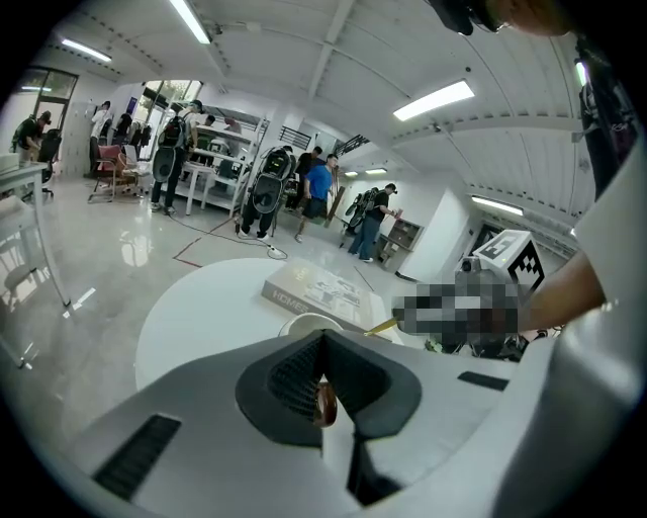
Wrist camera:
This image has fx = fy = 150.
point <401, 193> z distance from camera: 3864 mm.
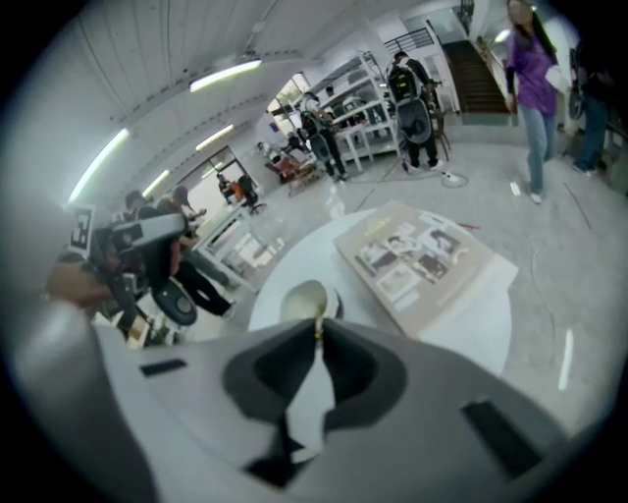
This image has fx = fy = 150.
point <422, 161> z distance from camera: 1717 mm.
